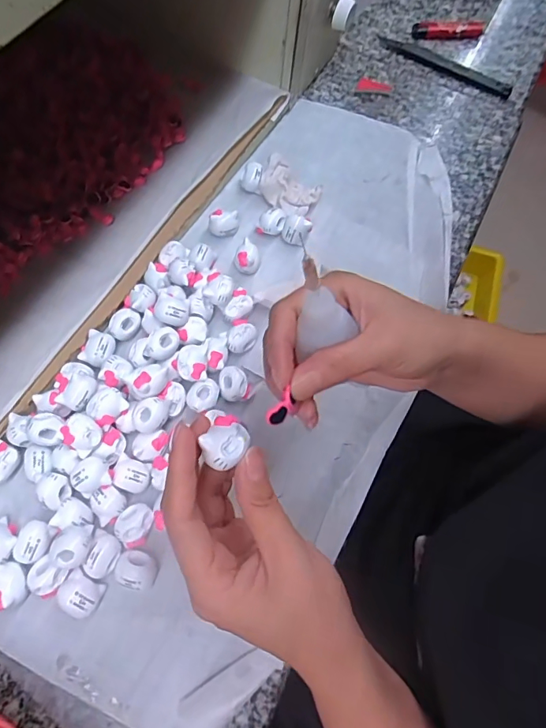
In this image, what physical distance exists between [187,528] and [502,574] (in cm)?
17.4

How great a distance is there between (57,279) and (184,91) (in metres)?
0.23

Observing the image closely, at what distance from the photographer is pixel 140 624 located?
0.926 ft

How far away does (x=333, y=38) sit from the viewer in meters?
0.49

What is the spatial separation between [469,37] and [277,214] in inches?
15.94

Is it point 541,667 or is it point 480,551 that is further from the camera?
point 480,551

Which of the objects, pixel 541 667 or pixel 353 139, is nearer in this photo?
pixel 541 667

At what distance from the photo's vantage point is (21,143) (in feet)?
1.20

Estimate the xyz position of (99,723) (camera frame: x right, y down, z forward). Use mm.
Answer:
(-102, 206, 262)

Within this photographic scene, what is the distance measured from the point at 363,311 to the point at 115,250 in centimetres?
22.4

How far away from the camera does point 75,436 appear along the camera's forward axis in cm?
27.7

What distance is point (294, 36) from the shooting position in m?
0.38

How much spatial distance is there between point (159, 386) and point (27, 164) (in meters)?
0.24

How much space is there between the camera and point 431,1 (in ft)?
1.90

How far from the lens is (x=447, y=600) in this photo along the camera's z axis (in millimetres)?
271

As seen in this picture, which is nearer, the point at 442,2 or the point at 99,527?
the point at 99,527

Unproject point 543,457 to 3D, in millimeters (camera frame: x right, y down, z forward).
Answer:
(151, 51, 273)

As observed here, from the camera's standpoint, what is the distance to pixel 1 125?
367 mm

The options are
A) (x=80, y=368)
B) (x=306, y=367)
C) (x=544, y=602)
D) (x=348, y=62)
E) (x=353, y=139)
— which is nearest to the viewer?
(x=306, y=367)

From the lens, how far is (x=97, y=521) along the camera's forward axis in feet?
0.93

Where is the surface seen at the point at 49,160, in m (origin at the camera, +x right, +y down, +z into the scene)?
(-0.197, -0.179, 0.364)

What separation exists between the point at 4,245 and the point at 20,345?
0.286 ft

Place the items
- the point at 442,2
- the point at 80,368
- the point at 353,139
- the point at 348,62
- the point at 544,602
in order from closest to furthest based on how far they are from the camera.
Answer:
the point at 544,602 < the point at 80,368 < the point at 353,139 < the point at 348,62 < the point at 442,2
